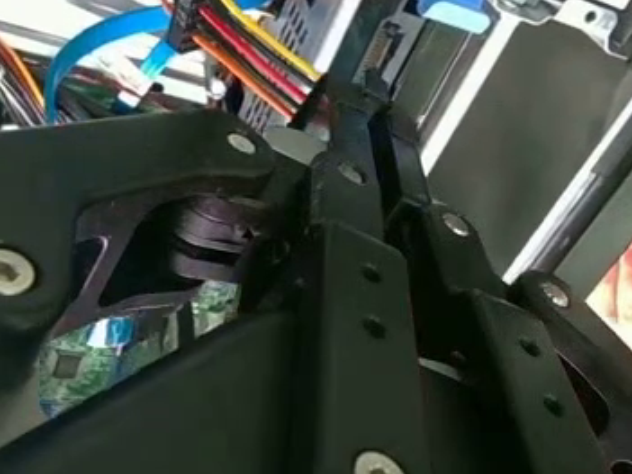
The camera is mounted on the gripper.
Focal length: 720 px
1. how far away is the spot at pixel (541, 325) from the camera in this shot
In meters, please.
About 0.101 m
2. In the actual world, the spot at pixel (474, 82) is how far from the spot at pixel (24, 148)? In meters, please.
About 0.132 m
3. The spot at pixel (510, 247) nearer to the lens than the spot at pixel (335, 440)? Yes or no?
No
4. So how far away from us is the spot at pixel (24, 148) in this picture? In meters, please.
About 0.085 m
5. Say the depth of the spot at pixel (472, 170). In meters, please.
About 0.283 m
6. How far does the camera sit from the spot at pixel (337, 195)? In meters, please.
About 0.110 m
